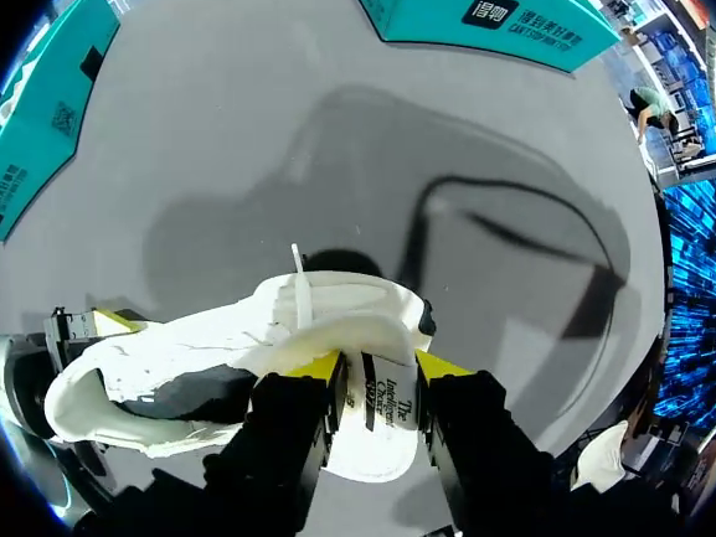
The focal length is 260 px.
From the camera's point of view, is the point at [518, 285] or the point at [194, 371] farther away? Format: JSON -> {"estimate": "point at [518, 285]"}
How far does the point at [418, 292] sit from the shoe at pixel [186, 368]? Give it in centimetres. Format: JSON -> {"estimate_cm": 19.6}
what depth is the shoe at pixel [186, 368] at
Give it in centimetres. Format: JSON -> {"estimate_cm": 16.0}
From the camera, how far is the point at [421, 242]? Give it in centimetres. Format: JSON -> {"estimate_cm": 20.9}
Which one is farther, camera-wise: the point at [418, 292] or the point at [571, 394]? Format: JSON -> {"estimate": "point at [571, 394]"}
